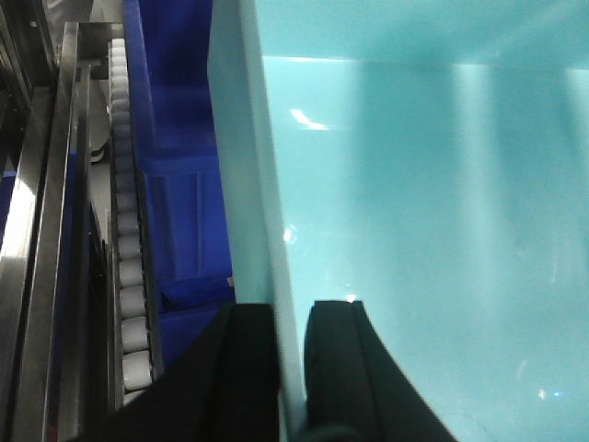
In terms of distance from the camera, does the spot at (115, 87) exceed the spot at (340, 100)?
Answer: Yes.
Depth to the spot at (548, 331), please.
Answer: Roughly 0.233 meters.
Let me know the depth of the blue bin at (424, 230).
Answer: Estimated at 0.224 meters.
